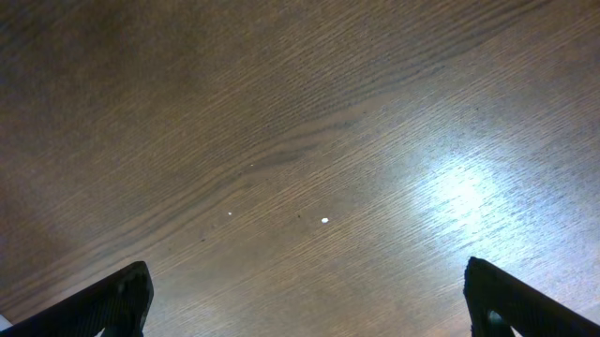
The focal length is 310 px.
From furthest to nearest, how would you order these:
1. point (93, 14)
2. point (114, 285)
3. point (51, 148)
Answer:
point (51, 148) > point (93, 14) > point (114, 285)

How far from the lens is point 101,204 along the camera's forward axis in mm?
247

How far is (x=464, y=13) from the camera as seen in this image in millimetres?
215

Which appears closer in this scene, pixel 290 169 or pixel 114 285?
pixel 114 285

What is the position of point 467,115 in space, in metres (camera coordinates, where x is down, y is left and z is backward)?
(-0.041, -0.133, -0.236)

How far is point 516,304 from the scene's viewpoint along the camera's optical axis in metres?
0.071

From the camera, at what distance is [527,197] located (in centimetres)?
25.8

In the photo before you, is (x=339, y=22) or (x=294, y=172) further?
(x=294, y=172)

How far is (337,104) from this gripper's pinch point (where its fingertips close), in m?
0.162

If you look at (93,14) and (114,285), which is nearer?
(114,285)

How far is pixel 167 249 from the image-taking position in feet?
0.855

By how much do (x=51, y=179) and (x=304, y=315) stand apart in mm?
245

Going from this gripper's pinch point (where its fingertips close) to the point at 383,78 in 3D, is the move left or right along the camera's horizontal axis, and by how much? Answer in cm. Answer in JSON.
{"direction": "right", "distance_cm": 6.5}

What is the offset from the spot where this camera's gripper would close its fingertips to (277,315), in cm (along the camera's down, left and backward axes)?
(10.5, 1.9, -19.0)

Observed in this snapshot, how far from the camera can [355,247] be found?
0.873 ft

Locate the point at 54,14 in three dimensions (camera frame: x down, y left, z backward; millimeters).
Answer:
(-105, 166, -206)

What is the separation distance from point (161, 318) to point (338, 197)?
200mm

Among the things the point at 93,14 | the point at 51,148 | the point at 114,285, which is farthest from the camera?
the point at 51,148

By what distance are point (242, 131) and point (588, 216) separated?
308 mm

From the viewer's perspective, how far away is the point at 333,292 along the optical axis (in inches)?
10.98

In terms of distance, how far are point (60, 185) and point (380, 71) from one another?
10.46 inches

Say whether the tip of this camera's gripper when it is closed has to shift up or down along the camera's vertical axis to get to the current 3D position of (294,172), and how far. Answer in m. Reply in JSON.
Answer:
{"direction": "up", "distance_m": 0.031}

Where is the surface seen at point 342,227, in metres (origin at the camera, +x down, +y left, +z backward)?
(0.051, -0.039, -0.260)

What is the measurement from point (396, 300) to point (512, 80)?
0.693 ft

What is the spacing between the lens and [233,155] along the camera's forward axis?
0.784 ft

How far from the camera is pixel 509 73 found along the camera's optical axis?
0.228m

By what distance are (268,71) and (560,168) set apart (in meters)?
0.252
